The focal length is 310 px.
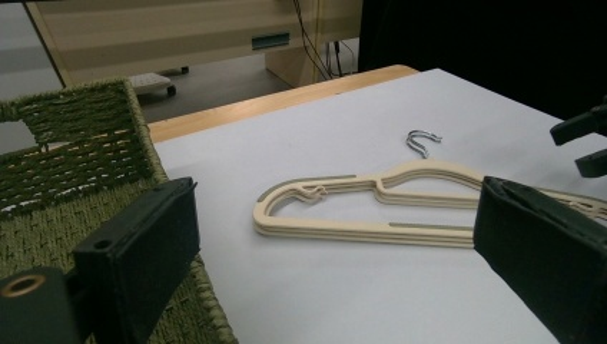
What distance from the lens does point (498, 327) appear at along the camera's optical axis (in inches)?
9.80

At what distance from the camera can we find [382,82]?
66.6cm

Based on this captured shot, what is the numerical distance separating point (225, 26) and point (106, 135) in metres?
1.274

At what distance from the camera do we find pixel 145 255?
0.220ft

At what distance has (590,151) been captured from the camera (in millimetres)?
451

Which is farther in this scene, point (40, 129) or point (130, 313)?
point (40, 129)

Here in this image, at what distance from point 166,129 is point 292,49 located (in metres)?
1.555

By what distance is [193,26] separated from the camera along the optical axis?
1352mm

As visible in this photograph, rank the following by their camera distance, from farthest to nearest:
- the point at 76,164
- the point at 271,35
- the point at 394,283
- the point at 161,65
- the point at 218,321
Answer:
1. the point at 271,35
2. the point at 161,65
3. the point at 76,164
4. the point at 394,283
5. the point at 218,321

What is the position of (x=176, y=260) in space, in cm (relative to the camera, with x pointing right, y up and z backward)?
(-3.3, -2.3, -8.1)

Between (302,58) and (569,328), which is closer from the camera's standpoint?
(569,328)

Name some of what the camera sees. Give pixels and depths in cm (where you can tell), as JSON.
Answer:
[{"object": "hangers", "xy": [337, 232]}, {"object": "basket", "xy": [70, 165], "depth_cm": 31.8}]

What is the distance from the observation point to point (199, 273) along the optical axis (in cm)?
14.9

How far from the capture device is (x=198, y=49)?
1.414 m

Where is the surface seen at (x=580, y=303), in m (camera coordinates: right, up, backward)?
(0.056, -0.026, -0.062)

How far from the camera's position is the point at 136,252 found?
0.064 meters

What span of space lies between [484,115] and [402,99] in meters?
0.138

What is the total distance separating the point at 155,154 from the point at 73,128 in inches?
6.14
